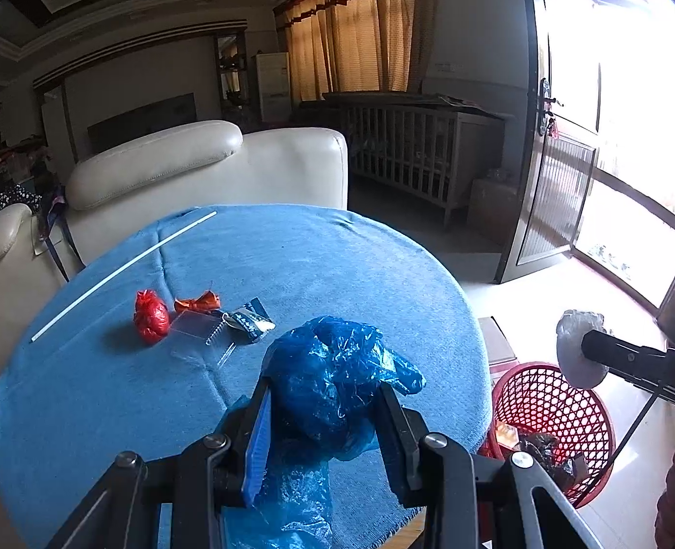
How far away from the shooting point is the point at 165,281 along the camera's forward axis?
1.623ft

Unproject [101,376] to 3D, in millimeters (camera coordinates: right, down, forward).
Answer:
(-332, 133, 305)

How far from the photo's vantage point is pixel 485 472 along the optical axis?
64 mm

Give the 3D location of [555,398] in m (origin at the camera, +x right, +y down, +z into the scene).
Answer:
(0.377, 0.196, 0.374)

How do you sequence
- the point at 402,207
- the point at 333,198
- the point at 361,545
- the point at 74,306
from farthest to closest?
the point at 402,207 > the point at 333,198 > the point at 74,306 > the point at 361,545

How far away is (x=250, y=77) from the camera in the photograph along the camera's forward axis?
3.81 metres

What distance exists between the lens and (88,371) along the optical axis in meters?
0.31

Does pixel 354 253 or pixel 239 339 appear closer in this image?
pixel 239 339

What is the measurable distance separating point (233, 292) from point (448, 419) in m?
0.36

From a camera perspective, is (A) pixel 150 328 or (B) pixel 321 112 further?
(B) pixel 321 112

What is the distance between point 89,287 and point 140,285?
16.9 cm

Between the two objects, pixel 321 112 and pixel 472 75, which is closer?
pixel 472 75

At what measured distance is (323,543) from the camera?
8.0cm

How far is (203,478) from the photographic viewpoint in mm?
56

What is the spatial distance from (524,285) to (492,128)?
114.5 cm

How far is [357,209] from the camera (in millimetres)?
2337

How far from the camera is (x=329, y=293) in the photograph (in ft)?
1.48

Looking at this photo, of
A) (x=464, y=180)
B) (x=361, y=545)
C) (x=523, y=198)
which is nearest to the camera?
(x=361, y=545)

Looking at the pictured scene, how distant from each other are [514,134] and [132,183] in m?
2.36

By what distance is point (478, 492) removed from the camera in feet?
0.20

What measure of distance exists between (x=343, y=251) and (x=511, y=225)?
3.945ft

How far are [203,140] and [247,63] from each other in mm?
4388

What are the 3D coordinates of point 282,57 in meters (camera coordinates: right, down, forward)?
(-0.772, -3.409, 3.671)
